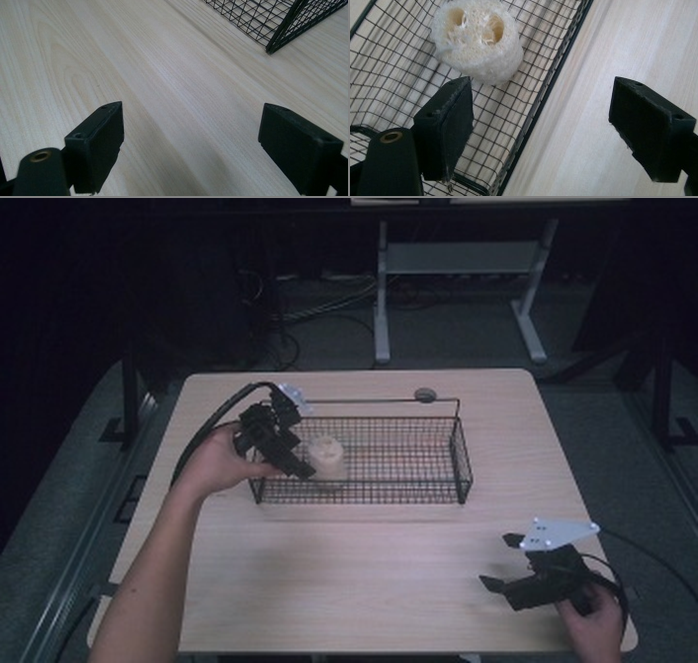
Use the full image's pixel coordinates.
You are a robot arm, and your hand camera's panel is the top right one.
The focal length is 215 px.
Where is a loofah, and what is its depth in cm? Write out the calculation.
Pixel: (476, 39)
Edge pixels: (436, 50), (518, 33)
Span in the image = √((518 − 436)² + (50 − 33)²) = 84 px
Real span ≈ 5.9 cm
Distance = focal length × real span / span in the image = 215 × 5.9 / 84 = 15.1 cm
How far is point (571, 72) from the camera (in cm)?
23.5
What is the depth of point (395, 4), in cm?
23.6
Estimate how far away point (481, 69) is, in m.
0.152
